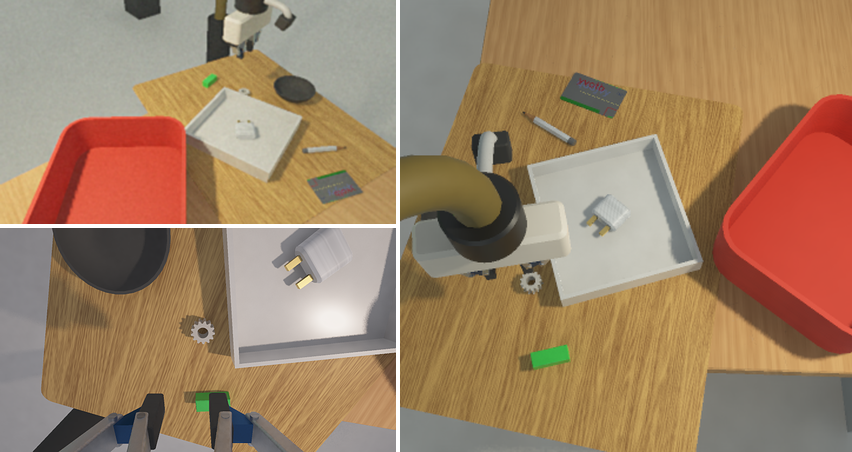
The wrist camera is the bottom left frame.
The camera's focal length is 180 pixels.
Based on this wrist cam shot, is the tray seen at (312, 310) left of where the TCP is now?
no
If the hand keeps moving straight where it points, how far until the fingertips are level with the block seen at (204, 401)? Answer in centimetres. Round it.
9 centimetres
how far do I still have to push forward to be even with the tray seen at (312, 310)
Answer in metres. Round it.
0.10 metres
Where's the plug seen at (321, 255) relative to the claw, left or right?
right
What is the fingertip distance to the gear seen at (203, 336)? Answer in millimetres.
100 millimetres
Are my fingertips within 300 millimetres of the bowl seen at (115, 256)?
yes
